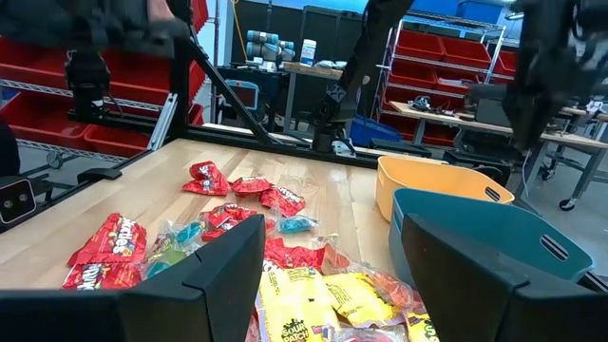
Pixel x=21, y=76 is how far from the camera, in centimetres? Answer in a sentence.
Answer:
From the viewpoint of this photo, pixel x=21, y=76 is 167.7 centimetres away.
What's the range from the camera to pixel x=386, y=21, in centimetres? Answer in a sentence.
Answer:
The depth of pixel x=386, y=21 is 59.6 centimetres.
pixel x=535, y=112 or pixel x=381, y=16 nearer to camera
Answer in a sentence.
Answer:
Weighing pixel x=535, y=112 against pixel x=381, y=16 for camera distance, the nearer is pixel x=535, y=112.
How much distance separates the camera from pixel x=238, y=45, in centimetres? Answer in a sentence.
Answer:
Measured from the camera, pixel x=238, y=45 is 320.0 centimetres away.
